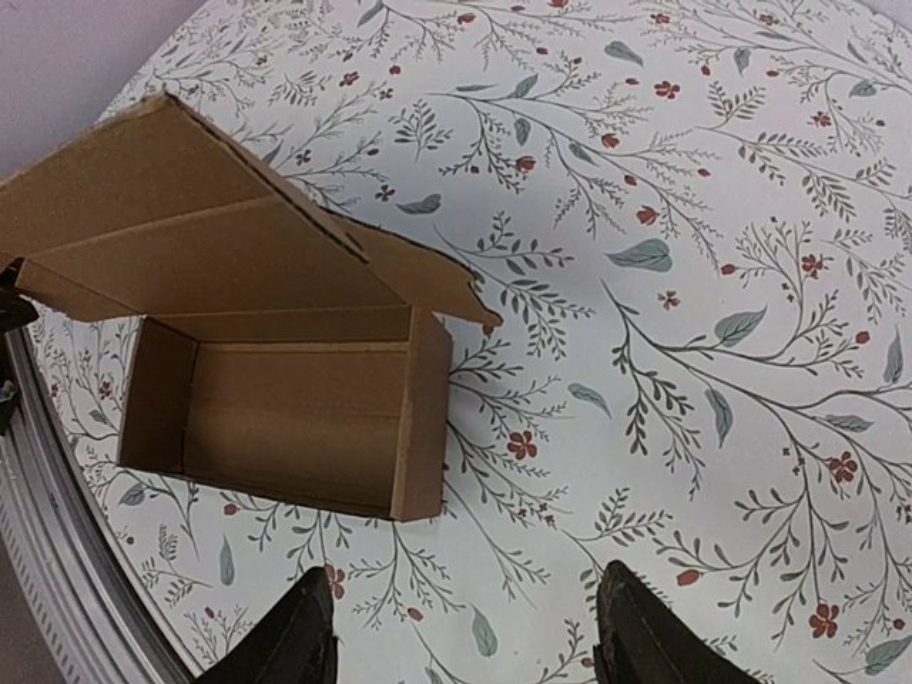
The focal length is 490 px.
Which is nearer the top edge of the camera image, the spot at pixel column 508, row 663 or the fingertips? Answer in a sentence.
The fingertips are nearer the top of the camera image than the spot at pixel column 508, row 663.
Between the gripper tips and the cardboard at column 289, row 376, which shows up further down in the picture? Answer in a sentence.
In the picture, the gripper tips appear further down.
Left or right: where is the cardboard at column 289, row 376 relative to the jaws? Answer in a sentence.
In the photo, the cardboard at column 289, row 376 is found to the left of the gripper.
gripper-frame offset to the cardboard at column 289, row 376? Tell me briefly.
Shift 9.6 cm left, 4.4 cm down and 17.1 cm forward.
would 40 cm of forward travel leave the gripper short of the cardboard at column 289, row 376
No
